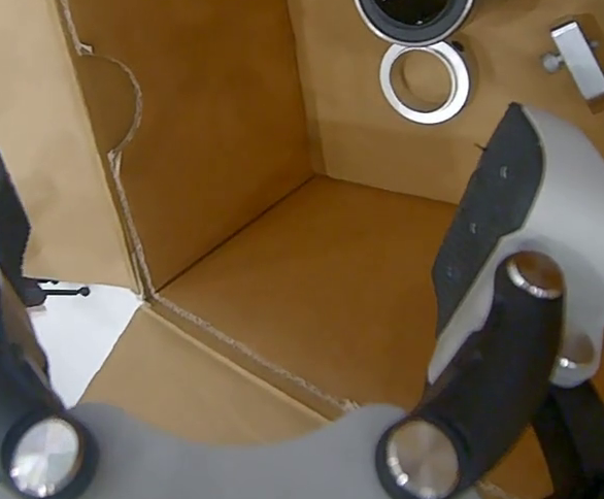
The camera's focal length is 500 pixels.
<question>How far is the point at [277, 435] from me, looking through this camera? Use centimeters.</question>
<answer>The camera is 22.1 centimeters from the point at [277, 435].</answer>
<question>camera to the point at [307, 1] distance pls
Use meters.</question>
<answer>0.285 meters from the camera.</answer>
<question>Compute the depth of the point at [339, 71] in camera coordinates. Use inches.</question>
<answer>The point at [339, 71] sits about 11.8 inches away.</answer>
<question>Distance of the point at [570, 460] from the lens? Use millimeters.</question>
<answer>The point at [570, 460] sits about 89 millimeters away.</answer>
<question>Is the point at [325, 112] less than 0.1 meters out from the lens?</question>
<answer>nope</answer>
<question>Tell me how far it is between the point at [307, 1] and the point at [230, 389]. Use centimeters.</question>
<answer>They're about 22.2 centimeters apart.</answer>
